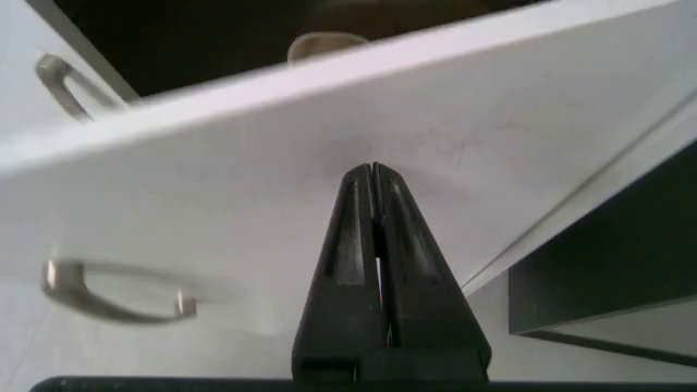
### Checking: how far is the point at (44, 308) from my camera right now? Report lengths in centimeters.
105.9 centimeters

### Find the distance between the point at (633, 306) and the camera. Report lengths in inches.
17.4 inches

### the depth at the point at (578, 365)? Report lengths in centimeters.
83.5 centimeters

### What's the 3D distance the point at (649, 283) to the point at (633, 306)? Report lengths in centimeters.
4.5 centimeters

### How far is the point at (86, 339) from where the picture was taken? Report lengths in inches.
39.6 inches

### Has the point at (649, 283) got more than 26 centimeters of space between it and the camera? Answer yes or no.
yes

